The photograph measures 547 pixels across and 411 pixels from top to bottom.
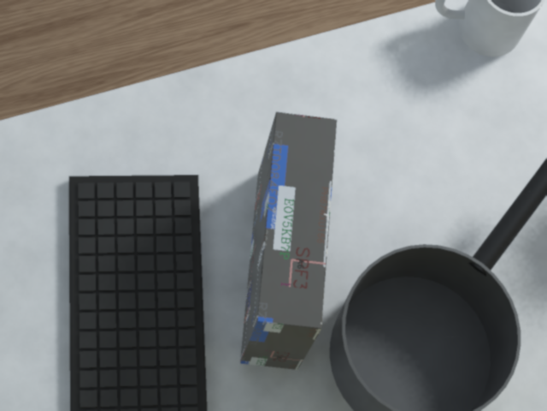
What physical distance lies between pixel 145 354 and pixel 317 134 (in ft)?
0.892

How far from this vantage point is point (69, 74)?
7.684 ft

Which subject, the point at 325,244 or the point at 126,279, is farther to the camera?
the point at 126,279

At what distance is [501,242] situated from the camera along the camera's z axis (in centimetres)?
136.1

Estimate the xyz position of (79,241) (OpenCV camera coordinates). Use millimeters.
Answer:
(-191, 36, 1400)

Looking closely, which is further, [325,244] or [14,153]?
[14,153]

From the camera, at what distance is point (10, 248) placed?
1.407 meters

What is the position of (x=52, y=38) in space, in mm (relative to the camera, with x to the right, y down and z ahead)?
(-366, -276, 2360)

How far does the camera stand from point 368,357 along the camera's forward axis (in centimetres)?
140.8

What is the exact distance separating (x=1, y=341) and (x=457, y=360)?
448 millimetres

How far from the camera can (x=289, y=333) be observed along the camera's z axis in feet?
4.169

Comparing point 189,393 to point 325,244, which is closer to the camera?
point 325,244

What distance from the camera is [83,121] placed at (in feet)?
4.791

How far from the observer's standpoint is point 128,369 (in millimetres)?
1367

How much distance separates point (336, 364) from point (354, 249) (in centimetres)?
13.4

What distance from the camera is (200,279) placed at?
1404 millimetres

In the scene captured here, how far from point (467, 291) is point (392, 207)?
11.9 centimetres

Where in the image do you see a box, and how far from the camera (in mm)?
(289,241), 1270 mm
